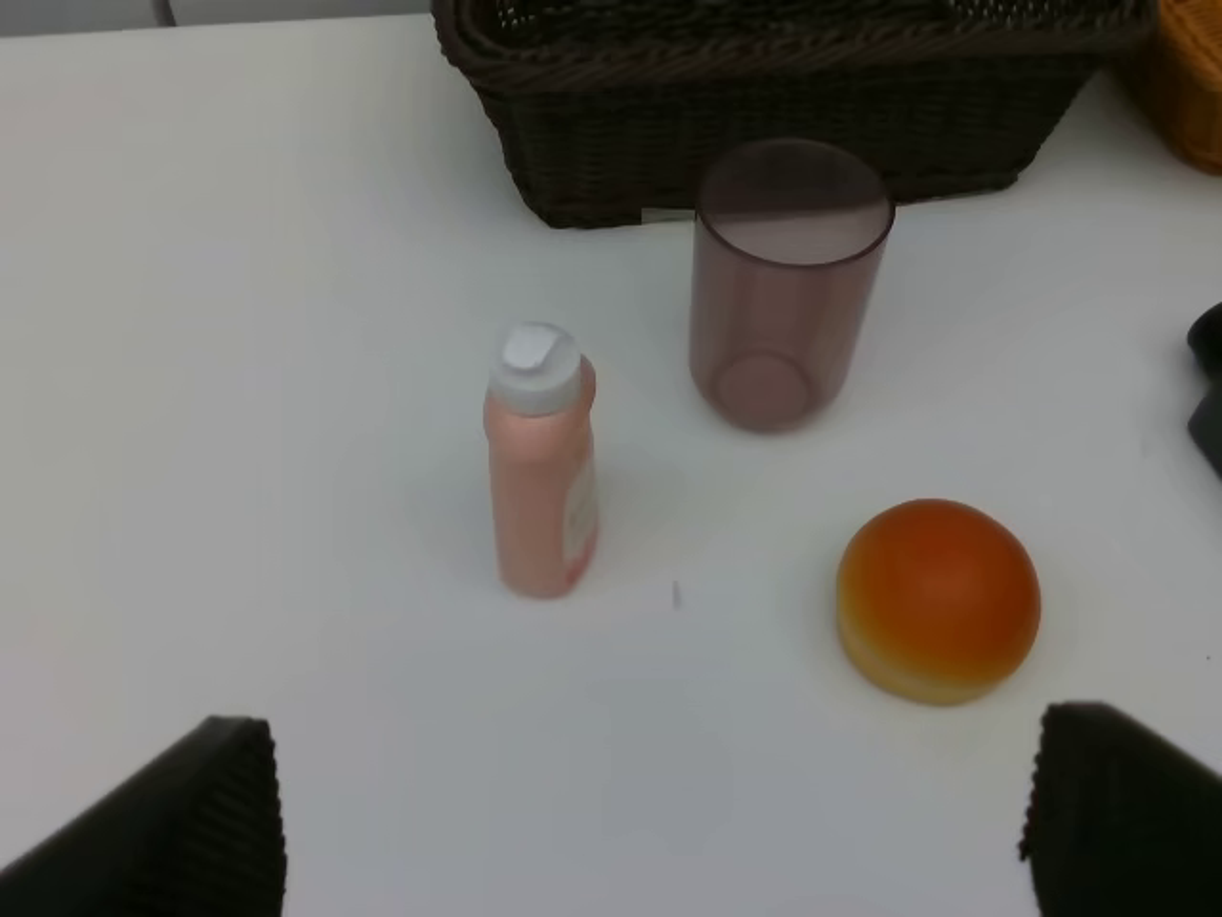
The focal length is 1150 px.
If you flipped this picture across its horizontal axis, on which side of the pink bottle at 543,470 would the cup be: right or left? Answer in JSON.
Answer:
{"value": "right"}
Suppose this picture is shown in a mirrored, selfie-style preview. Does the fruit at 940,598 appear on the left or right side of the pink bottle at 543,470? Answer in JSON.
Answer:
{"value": "left"}
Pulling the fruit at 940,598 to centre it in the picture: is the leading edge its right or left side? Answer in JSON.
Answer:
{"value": "left"}
